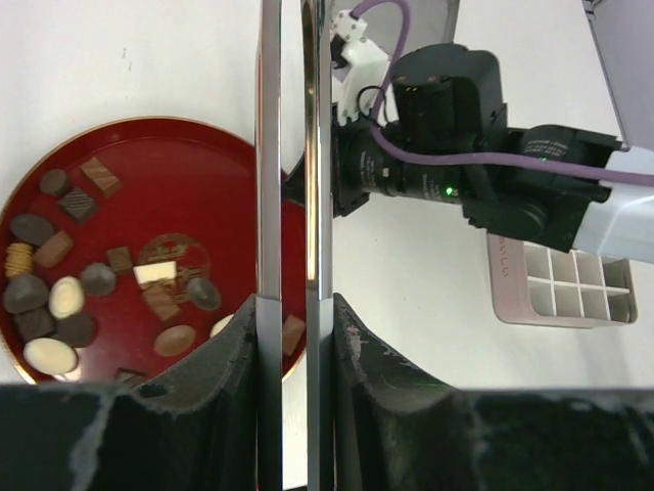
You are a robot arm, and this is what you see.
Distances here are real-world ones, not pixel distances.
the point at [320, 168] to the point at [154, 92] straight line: 16.9 in
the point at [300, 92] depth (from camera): 20.9 in
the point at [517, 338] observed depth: 22.5 in
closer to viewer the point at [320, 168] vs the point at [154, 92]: The point at [320, 168]
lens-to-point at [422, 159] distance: 13.3 in
